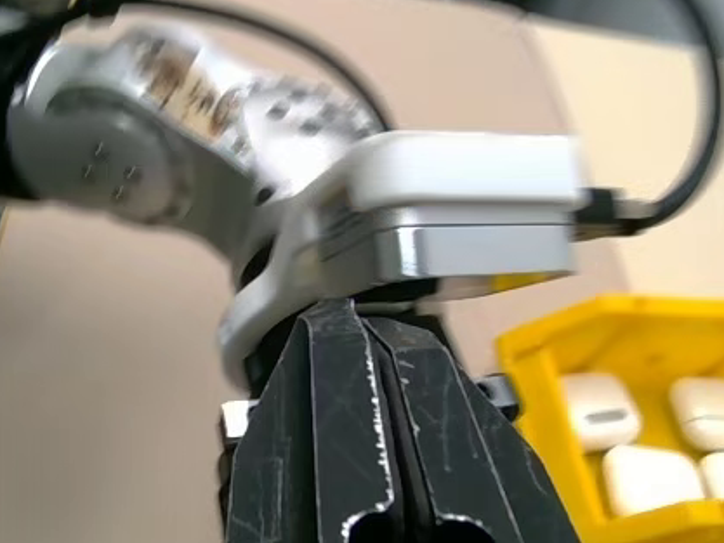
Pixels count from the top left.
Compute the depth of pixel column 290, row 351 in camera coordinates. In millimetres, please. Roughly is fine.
76 mm

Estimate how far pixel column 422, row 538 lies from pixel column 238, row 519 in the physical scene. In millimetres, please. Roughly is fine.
16 mm

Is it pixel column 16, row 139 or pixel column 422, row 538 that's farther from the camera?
pixel column 16, row 139

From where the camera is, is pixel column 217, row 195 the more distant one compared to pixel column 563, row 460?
no

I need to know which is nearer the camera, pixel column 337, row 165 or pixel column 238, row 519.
pixel column 238, row 519

